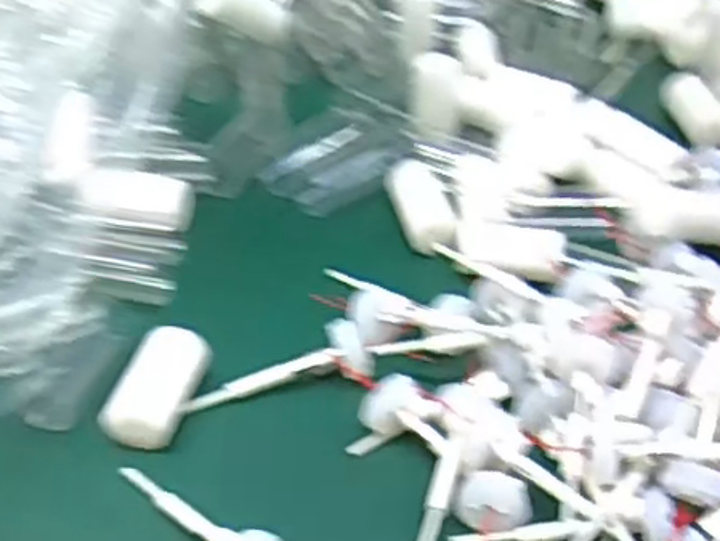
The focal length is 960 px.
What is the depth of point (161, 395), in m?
0.316
